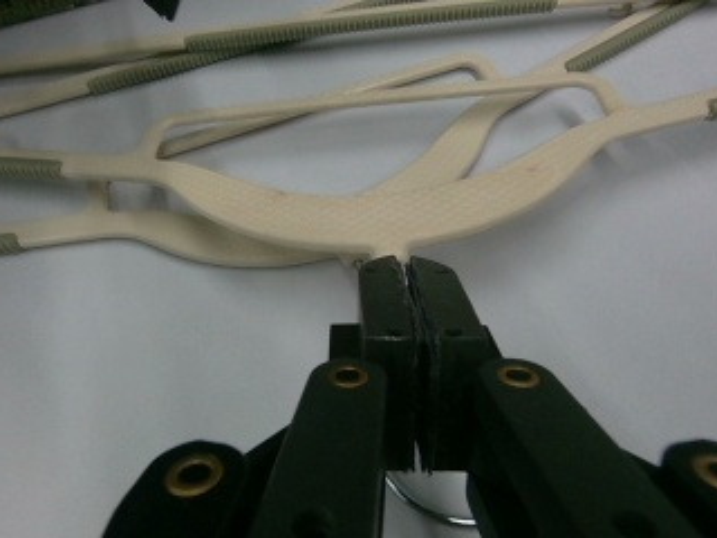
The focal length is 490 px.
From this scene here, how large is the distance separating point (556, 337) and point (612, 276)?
0.087ft

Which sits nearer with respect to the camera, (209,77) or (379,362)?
(379,362)

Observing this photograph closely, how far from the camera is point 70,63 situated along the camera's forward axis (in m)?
0.212

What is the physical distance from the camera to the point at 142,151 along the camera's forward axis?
0.172 m

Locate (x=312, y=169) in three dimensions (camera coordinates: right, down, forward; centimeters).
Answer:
(-1.6, -3.5, 16.9)

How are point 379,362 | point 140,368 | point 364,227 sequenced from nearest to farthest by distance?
point 379,362 < point 364,227 < point 140,368

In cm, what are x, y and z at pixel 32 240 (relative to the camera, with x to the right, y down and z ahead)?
(-10.6, -0.9, 15.8)

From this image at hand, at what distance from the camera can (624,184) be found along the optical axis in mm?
155

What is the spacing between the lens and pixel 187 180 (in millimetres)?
130

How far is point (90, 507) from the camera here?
0.116 meters

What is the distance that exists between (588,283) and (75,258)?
157 mm

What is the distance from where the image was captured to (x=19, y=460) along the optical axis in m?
0.123

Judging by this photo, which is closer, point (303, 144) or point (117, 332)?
point (117, 332)

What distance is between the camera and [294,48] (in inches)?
8.14

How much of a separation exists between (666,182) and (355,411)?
142 mm

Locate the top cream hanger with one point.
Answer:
(355, 211)

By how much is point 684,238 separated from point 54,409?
184 millimetres

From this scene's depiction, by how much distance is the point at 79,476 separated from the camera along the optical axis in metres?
0.120
